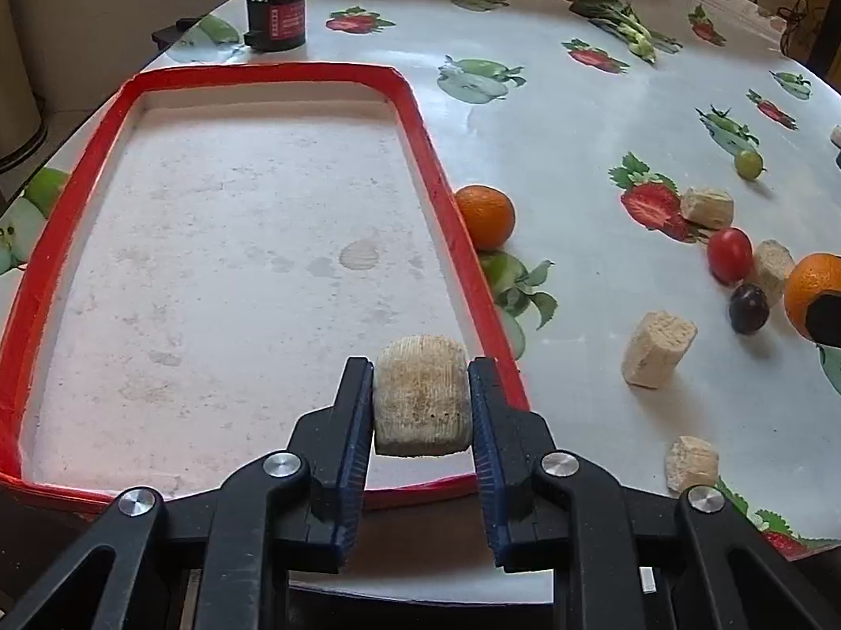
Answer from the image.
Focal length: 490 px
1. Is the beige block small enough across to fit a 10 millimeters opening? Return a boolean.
False
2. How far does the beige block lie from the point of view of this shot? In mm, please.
107
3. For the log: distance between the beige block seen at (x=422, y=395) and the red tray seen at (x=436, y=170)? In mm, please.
179
